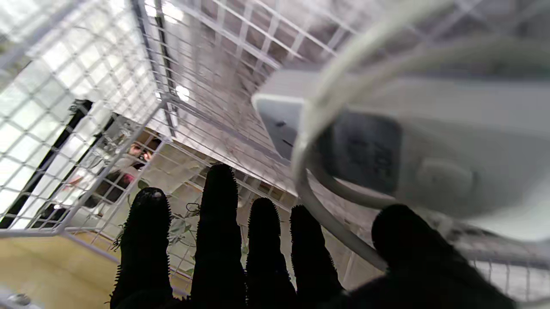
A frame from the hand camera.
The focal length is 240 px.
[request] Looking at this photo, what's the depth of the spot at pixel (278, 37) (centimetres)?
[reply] 13.7
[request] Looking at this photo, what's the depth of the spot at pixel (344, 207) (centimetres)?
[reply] 34.8
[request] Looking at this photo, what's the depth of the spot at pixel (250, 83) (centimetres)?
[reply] 18.7
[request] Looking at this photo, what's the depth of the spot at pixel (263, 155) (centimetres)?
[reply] 31.5
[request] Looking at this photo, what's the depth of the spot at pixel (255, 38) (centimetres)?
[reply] 14.5
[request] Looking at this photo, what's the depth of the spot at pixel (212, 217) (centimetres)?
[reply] 9.8
